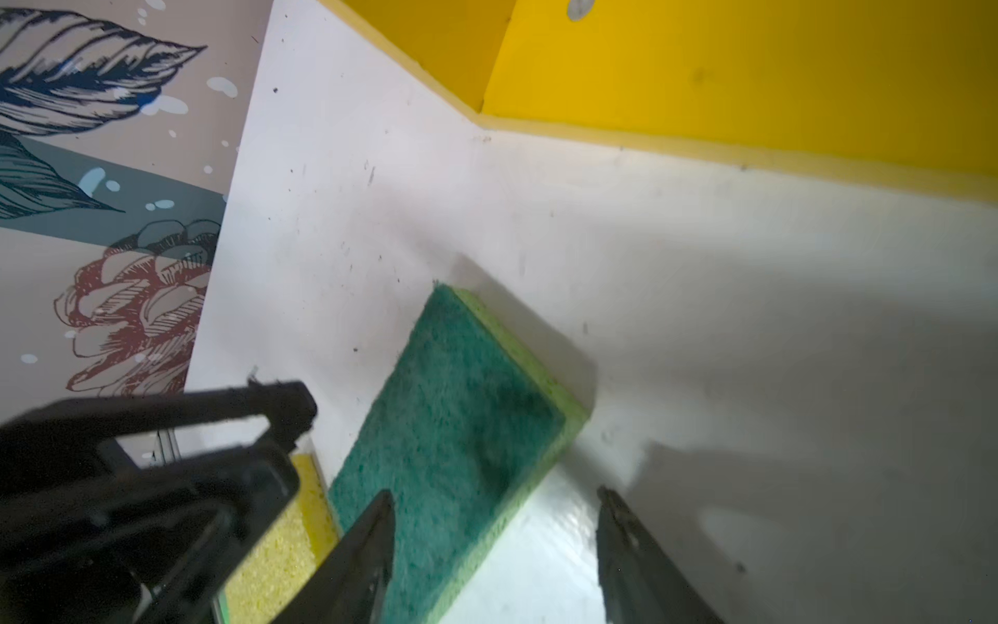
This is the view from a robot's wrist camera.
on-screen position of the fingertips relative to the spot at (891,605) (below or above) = above
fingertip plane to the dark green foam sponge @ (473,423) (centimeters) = 3
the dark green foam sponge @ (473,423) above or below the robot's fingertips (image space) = above
